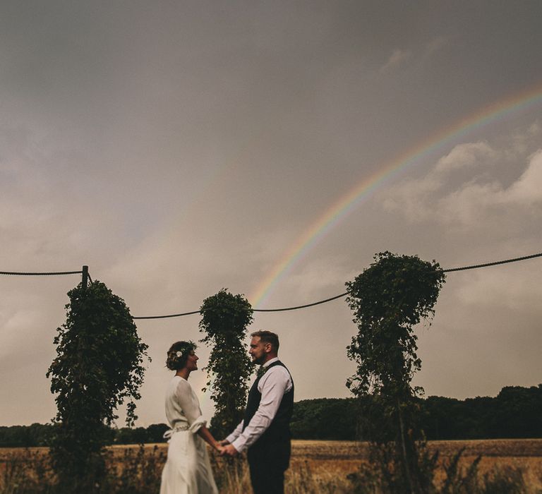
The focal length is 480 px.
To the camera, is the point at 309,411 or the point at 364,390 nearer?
the point at 364,390

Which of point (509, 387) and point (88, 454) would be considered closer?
point (88, 454)

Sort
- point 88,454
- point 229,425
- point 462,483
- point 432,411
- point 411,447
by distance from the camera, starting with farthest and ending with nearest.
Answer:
point 432,411, point 229,425, point 88,454, point 411,447, point 462,483

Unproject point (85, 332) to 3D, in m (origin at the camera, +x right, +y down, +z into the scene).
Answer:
(-5.35, 2.47, 13.89)

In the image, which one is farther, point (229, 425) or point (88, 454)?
point (229, 425)

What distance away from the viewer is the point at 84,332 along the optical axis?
45.5 feet

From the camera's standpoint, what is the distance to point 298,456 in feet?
82.1

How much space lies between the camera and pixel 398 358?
36.3ft

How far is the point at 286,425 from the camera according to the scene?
16.3ft

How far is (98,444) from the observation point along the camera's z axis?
42.0ft

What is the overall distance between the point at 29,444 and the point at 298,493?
558 cm

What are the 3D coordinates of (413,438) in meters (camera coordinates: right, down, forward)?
(2.98, 4.00, 10.08)

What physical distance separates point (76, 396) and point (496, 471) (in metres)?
10.4

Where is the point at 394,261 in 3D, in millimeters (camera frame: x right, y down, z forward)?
(3015, 354, 11812)

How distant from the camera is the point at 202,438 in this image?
5309 millimetres

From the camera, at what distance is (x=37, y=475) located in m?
8.73

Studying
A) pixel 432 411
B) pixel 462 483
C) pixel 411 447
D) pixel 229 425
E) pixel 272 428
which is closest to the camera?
pixel 272 428

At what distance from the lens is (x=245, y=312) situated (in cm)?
1817

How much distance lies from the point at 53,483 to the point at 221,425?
374 inches

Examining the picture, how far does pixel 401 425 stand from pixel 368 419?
87cm

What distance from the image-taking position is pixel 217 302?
18016mm

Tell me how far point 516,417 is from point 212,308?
45.4 metres

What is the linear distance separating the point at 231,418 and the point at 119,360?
4.33 meters
